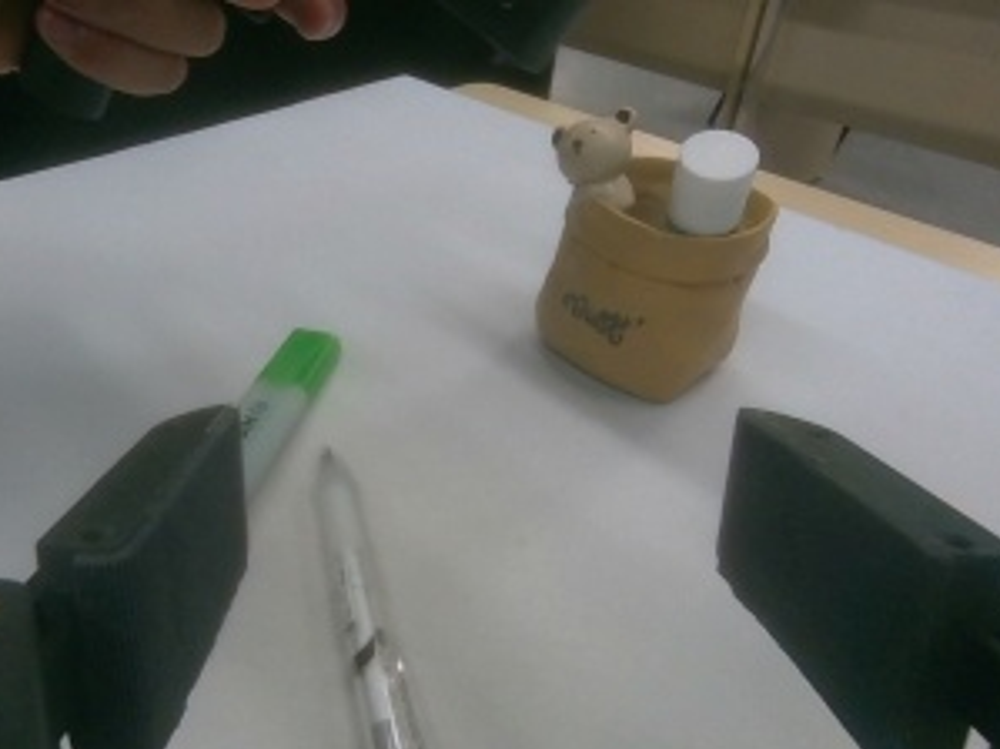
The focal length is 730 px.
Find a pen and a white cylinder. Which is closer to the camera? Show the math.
Pen: pixel (279, 399), depth ≈ 28.5 cm
White cylinder: pixel (717, 168), depth ≈ 23.8 cm
Comparison: 23.8 < 28.5
Answer: white cylinder
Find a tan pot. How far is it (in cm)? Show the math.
Pixel: (647, 285)
Edge pixels: (560, 246), (737, 307)
Apparent size = √((737 - 560)² + (307 - 246)²) = 187 px
Real size ≈ 7.3 cm
Distance = focal length × real size / apparent size = 730 × 7.3 / 187 = 28.5 cm
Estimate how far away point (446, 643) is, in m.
0.217
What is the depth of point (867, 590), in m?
0.074
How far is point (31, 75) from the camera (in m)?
0.213
